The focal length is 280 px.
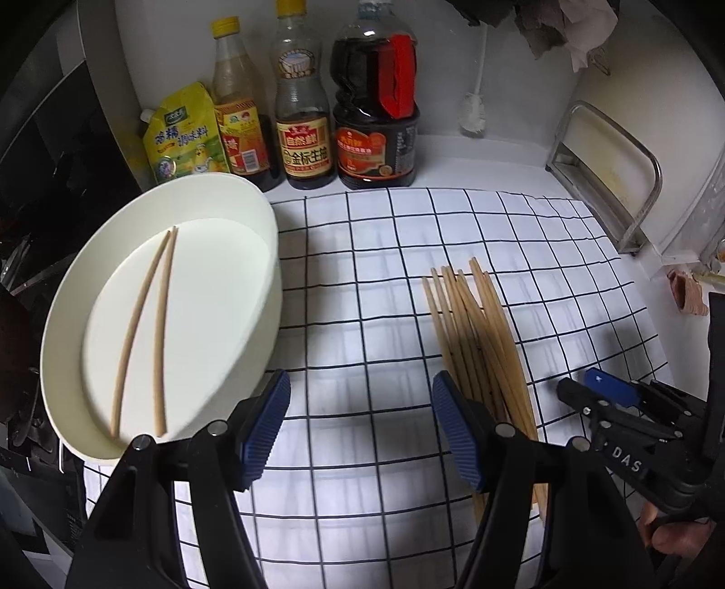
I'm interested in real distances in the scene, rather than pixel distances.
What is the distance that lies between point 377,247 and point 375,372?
0.13 m

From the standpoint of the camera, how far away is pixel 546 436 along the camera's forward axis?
0.573 ft

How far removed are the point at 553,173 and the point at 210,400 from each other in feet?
1.91

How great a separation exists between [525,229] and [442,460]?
268 mm

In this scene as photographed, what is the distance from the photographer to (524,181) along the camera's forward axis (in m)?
0.36

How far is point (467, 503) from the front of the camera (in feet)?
0.50

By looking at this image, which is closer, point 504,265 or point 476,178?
point 504,265

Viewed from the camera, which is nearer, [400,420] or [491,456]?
[491,456]

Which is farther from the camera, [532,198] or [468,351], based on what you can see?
[532,198]

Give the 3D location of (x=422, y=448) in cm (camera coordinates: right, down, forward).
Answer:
(4.4, 10.4, 17.9)

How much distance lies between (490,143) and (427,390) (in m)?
0.40

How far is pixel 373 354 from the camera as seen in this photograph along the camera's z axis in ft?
0.72

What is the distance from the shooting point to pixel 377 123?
0.24 metres

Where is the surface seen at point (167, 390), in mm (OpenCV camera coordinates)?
(-156, 69, 176)

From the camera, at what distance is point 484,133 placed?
13.80 inches

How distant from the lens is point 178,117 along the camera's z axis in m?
0.26

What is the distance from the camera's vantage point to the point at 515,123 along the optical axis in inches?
13.05
